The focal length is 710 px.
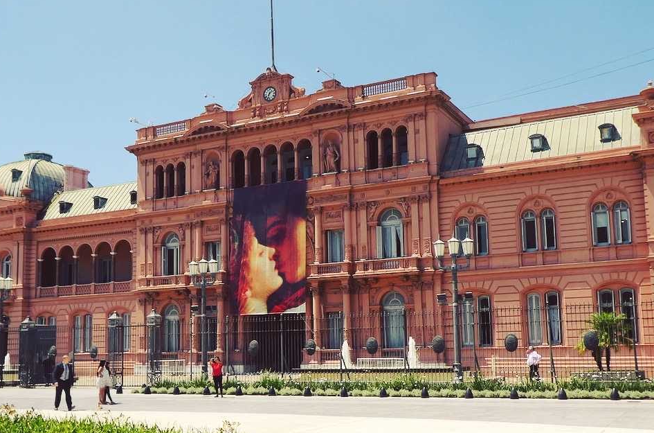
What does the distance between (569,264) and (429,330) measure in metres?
7.88

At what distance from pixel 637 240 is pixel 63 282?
39.5 meters

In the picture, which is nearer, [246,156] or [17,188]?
[246,156]

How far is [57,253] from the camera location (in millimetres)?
52138

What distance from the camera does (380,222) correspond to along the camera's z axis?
4086cm

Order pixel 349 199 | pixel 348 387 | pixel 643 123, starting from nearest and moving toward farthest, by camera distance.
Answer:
pixel 348 387, pixel 643 123, pixel 349 199

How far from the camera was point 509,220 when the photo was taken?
125 ft

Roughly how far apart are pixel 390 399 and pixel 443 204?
17.8 metres

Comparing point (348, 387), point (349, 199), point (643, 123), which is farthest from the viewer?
point (349, 199)

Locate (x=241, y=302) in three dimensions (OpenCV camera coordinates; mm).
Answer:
(-5133, 5131, 42406)

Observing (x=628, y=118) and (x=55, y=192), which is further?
(x=55, y=192)

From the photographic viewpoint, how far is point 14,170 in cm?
5656

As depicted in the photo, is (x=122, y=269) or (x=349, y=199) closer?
(x=349, y=199)

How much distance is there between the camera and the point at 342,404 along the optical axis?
22.0 m

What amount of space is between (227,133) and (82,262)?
55.8ft

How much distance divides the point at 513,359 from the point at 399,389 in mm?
12338

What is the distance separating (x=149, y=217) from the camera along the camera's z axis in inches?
1866

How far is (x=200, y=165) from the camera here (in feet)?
152

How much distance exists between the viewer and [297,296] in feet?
134

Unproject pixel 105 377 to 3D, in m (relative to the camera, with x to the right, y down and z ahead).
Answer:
(-7.12, 5.15, 22.58)

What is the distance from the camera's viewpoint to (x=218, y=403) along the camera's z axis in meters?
23.3

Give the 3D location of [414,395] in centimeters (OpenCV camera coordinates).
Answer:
(299, 614, 2425)

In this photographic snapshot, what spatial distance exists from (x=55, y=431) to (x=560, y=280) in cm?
3041
